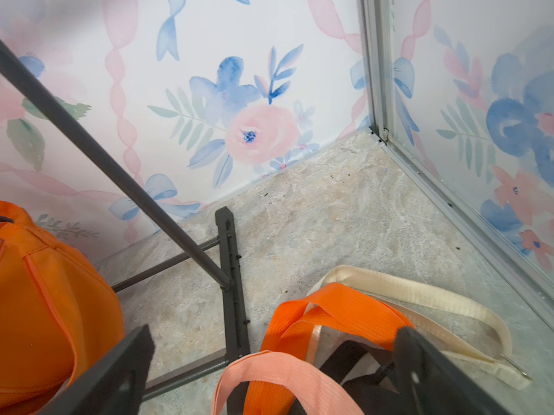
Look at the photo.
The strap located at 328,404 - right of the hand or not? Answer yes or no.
Yes.
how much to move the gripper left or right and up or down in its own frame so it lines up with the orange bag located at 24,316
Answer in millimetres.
345 millimetres left / 205 millimetres down.
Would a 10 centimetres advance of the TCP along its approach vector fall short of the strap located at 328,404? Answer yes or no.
No.
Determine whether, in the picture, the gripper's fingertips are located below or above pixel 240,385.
Above.
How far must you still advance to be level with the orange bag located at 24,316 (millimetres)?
~177 millimetres.
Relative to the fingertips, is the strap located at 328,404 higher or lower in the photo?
Lower.
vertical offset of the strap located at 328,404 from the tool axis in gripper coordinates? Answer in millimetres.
189 millimetres down.
